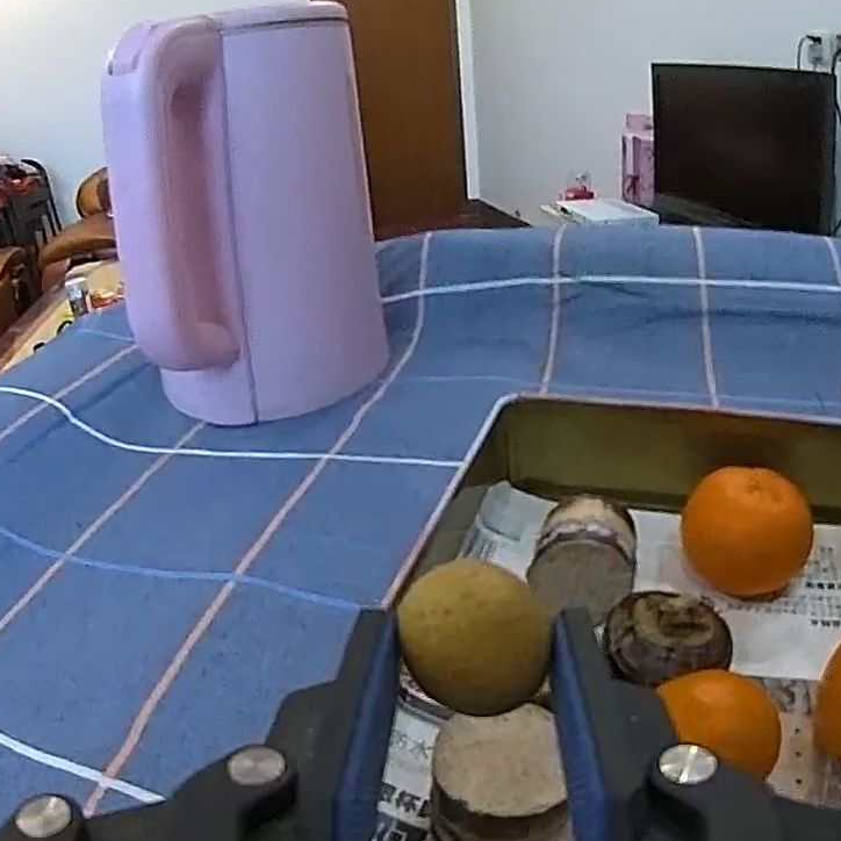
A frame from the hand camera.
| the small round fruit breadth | 1.0 inches |
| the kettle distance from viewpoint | 12.3 inches |
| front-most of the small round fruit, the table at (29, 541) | The small round fruit |
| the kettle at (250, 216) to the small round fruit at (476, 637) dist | 10.6 inches |
